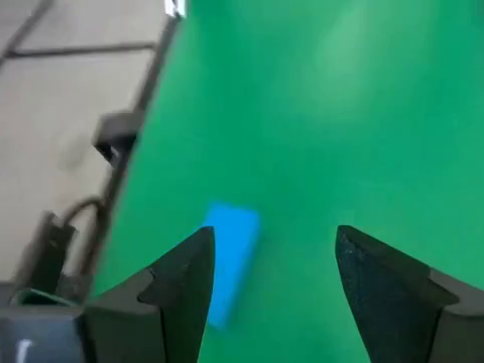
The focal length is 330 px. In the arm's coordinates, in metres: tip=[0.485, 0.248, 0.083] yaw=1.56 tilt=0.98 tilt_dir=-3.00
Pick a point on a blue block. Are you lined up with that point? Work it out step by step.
Blue block: pixel (233, 221)
Spot straight below the gripper: (293, 296)
Error right in the picture ≈ -0.027 m
Error up in the picture ≈ 0.036 m
Picture right, in the arm's axes = (cos(yaw), sin(yaw)) = (cos(1.56), sin(1.56)) = (0.011, 1.000)
Picture up, in the arm's axes = (-sin(yaw), cos(yaw)) = (-1.000, 0.011)
Move = error right × picture right + error up × picture up = -0.027 × (0.011, 1.000) + 0.036 × (-1.000, 0.011) = (-0.036, -0.027) m
Target = tip + move = (0.485, 0.248) + (-0.036, -0.027) = (0.449, 0.221) m
Distance to move = √((-0.036)² + (-0.027)²) = 0.045 m
Lined up (within 0.02 m)? 0.045 ≥ 0.02, so no
